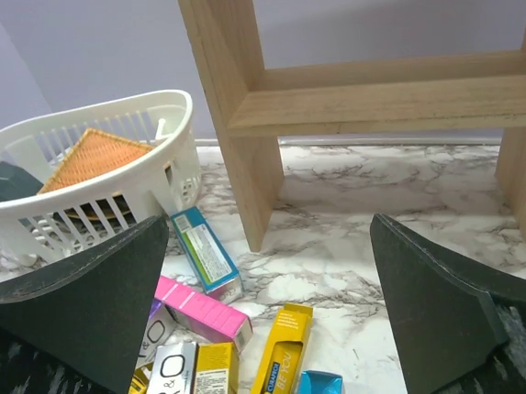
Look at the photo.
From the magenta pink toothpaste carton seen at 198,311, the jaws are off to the right as seen in the photo.
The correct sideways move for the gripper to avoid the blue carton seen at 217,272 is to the right.
